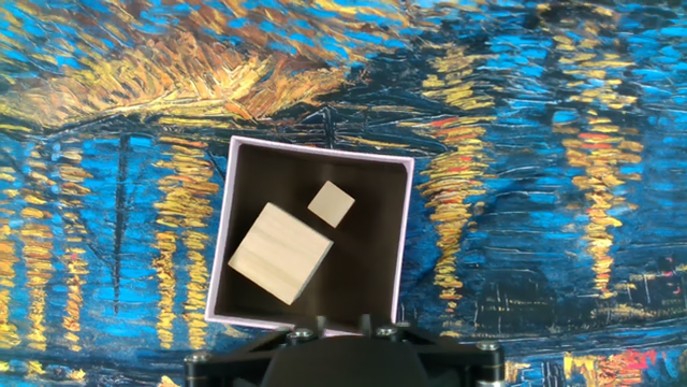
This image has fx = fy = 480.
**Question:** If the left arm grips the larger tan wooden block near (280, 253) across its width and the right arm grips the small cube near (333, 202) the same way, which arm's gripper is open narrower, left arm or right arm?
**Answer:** right arm

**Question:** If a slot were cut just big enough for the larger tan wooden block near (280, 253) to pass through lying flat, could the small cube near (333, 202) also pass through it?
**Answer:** yes

